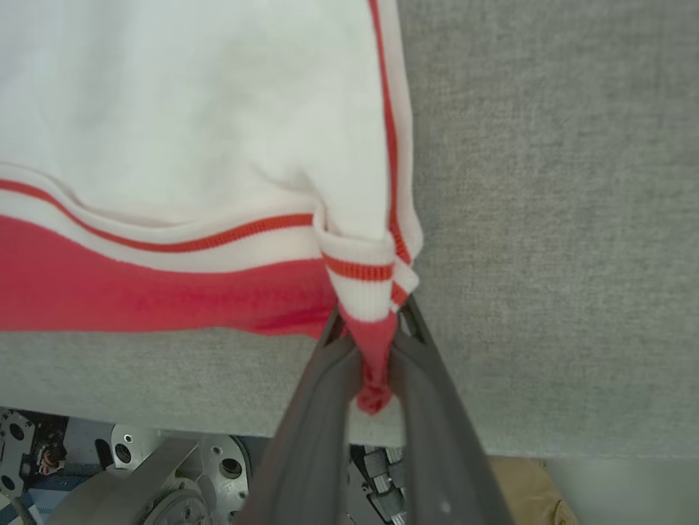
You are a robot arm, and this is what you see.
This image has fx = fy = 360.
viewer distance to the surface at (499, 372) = 10.1 cm
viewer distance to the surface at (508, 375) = 10.0 cm
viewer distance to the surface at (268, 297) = 10.3 cm
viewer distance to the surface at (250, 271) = 9.8 cm
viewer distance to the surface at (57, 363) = 13.1 cm
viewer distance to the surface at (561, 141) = 7.9 cm
